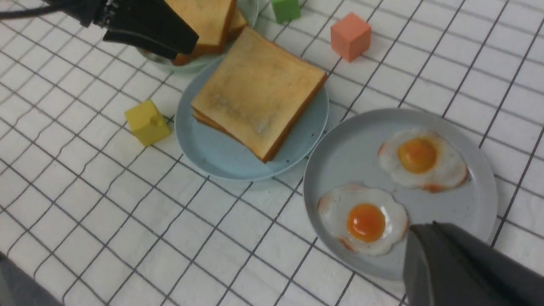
Question: To move the yellow block at <150, 130> onto the spot of the green cube at <284, 13> by the shortest path, which way does it go in the image, left or right?
Answer: Right

Question: To check whether a tray fits between them, you run a ruler from the yellow block at <150, 130> toward the green cube at <284, 13>. Which way in the picture does it point, left or right?
Answer: Right

